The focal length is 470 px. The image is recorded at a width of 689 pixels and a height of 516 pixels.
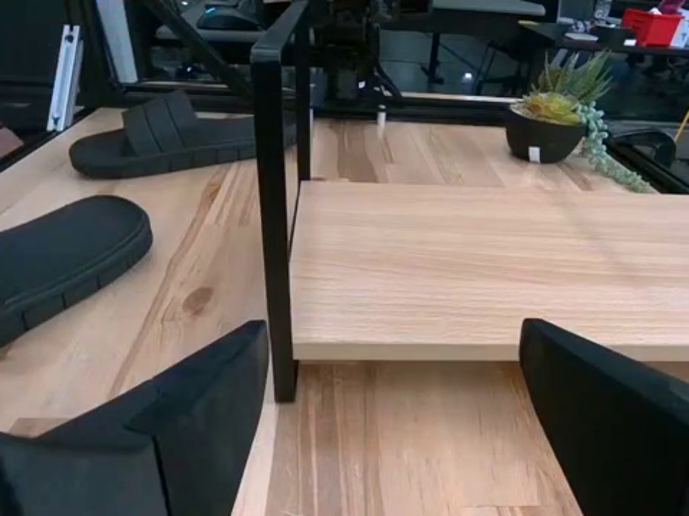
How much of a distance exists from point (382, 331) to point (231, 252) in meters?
0.181

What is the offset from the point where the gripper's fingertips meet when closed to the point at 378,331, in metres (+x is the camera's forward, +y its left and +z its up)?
(0.136, -0.004, -0.020)

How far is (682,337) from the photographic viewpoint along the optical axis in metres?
0.255

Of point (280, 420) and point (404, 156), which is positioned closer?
point (280, 420)

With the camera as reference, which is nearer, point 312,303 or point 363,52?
point 312,303

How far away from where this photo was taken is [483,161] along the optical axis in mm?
583

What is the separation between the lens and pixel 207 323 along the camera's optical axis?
0.309 metres

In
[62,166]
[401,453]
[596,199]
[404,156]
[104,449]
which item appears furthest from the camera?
[404,156]

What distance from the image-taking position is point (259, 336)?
95 millimetres

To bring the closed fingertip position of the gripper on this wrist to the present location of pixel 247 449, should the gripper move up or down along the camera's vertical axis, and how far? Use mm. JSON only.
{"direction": "down", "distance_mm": 19}

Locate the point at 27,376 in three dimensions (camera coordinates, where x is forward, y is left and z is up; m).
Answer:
(0.264, 0.179, -0.067)

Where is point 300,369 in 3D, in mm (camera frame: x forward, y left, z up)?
(280, 26, -67)

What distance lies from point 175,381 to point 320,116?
66.4 cm

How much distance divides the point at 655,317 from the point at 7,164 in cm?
60.5

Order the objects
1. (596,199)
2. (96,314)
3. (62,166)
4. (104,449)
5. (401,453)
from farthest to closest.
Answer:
1. (62,166)
2. (596,199)
3. (96,314)
4. (401,453)
5. (104,449)

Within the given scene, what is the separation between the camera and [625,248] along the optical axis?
0.332 metres

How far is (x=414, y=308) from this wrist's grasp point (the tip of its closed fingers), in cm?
15.7

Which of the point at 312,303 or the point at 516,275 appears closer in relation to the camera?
the point at 312,303

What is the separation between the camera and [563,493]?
0.222 m

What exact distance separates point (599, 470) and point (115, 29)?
79.1 cm

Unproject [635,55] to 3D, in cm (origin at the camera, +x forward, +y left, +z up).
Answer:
(222.3, -143.0, 100.0)

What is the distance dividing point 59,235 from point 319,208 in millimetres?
186

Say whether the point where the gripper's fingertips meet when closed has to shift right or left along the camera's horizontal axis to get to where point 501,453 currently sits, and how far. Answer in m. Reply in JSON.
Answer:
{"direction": "right", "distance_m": 0.069}

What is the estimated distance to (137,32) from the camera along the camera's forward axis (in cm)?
71.0

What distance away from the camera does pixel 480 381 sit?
10.98 inches

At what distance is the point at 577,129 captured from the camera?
0.551 metres

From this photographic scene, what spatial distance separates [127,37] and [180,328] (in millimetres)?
577
